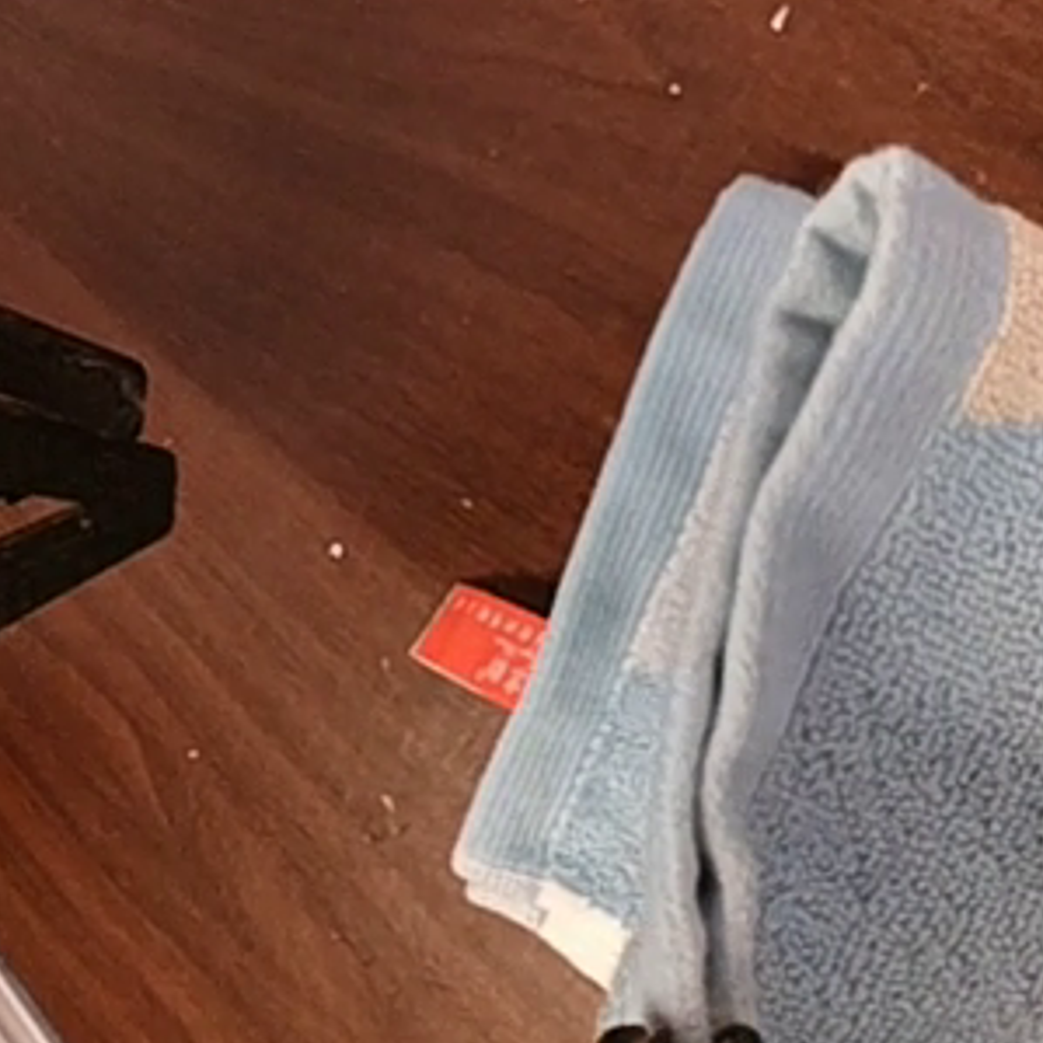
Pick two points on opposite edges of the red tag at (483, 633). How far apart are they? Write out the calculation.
True size ≈ 1.6 cm
Endpoints: (460, 685), (499, 600)
Size in the image = √((499 − 460)² + (685 − 600)²) = 94 px
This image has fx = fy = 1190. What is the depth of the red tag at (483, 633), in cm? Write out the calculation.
Depth = focal length × true size ÷ size in the image = 1190 × 1.6 ÷ 94 = 20.3 cm
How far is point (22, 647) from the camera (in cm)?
26.9
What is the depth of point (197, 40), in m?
0.26
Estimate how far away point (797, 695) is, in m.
0.13
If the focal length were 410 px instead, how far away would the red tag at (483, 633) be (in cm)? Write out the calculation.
Depth = focal length × true size ÷ size in the image = 410 × 1.6 ÷ 94 = 7.0 cm
